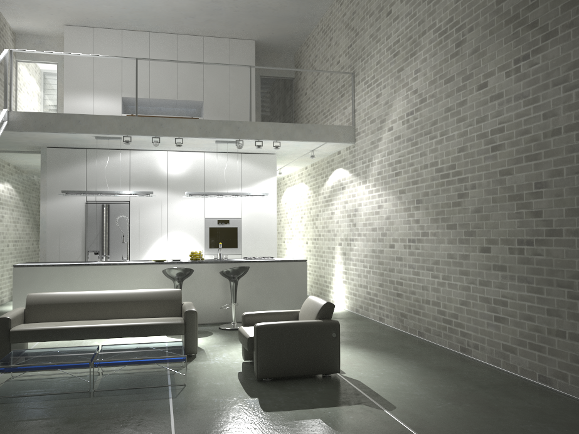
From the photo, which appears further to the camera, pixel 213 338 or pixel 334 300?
pixel 334 300

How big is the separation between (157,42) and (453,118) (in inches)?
328

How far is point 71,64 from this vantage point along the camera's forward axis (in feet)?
40.0

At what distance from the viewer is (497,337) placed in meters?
5.66

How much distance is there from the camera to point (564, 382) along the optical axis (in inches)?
186

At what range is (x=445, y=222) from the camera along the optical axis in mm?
6684

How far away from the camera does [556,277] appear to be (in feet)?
15.8

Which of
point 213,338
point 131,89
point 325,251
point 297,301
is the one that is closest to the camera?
point 213,338

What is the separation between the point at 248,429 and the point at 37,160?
8.41 m

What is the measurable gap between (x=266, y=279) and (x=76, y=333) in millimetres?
3506

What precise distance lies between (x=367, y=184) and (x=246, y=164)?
2732 mm

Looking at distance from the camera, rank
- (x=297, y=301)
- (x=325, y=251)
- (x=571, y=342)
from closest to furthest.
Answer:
(x=571, y=342) → (x=297, y=301) → (x=325, y=251)

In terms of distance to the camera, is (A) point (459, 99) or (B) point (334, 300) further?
(B) point (334, 300)

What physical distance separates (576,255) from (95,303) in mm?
5218

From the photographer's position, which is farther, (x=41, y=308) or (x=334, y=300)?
(x=334, y=300)

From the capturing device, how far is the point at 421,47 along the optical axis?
7.32 m

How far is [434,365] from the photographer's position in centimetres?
579

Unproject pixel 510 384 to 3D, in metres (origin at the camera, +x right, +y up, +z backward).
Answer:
(2.02, -1.53, -5.05)

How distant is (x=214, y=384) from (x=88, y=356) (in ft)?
3.96

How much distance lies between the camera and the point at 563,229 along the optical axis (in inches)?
186

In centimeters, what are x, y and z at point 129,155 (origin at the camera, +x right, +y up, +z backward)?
(-296, 113, -1035)

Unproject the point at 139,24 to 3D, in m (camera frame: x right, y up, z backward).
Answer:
(-3.26, 4.19, -12.16)

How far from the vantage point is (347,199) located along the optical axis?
10.2 m
